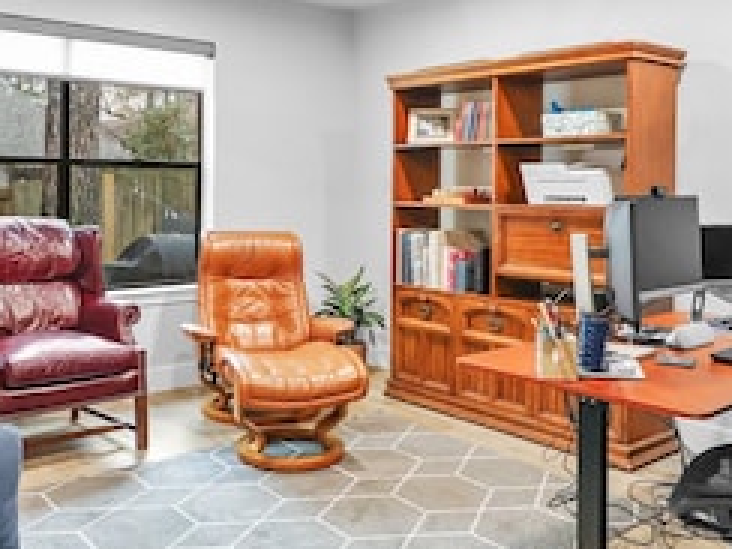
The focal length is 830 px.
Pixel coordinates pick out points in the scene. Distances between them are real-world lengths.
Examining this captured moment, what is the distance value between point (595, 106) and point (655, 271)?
5.74ft

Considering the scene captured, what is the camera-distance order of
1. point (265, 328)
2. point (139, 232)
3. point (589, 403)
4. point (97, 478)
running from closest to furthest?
point (589, 403)
point (97, 478)
point (265, 328)
point (139, 232)

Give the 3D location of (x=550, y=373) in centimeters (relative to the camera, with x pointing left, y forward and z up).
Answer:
(-51, 242, -26)

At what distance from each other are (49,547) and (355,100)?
3.76m

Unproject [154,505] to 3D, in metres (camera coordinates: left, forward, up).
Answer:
(0.83, 3.29, -0.88)

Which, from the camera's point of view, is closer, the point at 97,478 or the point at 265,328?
the point at 97,478

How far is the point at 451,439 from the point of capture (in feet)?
14.0

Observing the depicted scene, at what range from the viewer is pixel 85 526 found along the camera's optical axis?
3.08 m

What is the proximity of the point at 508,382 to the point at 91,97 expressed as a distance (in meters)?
2.82

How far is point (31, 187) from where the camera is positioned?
14.8 feet

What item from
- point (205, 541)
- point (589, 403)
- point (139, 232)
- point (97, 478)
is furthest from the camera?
point (139, 232)

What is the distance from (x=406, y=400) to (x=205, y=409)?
121cm

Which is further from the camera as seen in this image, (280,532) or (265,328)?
(265,328)

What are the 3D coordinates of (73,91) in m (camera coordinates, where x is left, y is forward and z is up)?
(1.69, 4.56, 1.06)

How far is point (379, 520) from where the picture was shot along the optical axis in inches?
127

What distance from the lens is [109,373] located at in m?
3.71

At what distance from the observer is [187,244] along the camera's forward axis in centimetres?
520

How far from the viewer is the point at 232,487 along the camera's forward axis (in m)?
3.49

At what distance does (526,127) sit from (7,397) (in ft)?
9.72

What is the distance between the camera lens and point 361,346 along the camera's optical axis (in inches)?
193

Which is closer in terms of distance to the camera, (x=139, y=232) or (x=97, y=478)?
(x=97, y=478)

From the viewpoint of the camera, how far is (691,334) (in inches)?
112

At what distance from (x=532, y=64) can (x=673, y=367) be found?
2.12 meters
